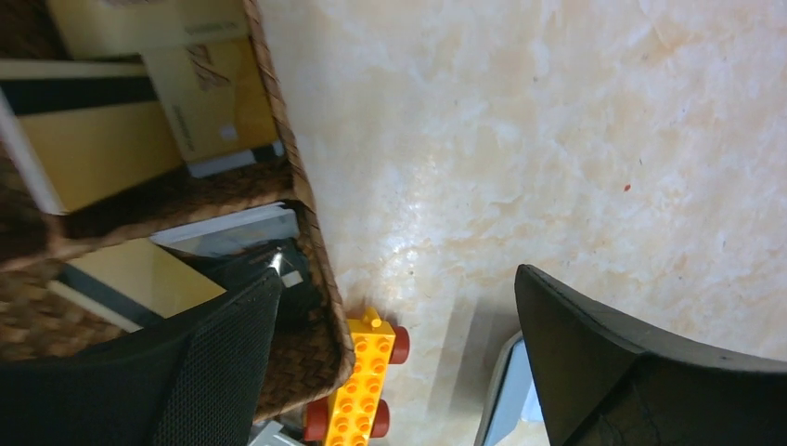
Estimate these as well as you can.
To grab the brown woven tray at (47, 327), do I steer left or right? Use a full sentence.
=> Relative to the gripper, the brown woven tray is on the left.
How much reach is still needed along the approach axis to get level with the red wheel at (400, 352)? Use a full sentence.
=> The gripper's remaining advance to be level with the red wheel at (400, 352) is 0.032 m.
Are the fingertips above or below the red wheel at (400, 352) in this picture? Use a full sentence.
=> In the picture, the fingertips are above the red wheel at (400, 352).
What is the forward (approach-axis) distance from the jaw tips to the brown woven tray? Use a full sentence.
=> Along the gripper's pointing direction, the brown woven tray lies ahead of the fingertips by 0.019 m.
